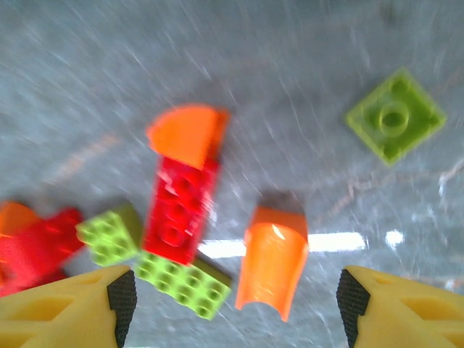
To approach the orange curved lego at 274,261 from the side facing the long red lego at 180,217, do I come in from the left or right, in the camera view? Left
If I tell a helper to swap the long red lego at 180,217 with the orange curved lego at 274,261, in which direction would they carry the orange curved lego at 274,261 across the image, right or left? Left
